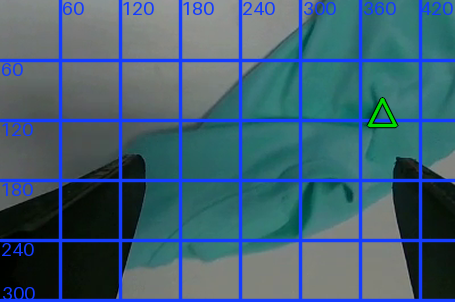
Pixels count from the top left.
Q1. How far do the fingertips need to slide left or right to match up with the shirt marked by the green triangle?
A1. 80 mm right

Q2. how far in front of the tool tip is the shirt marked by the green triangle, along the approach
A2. 135 mm

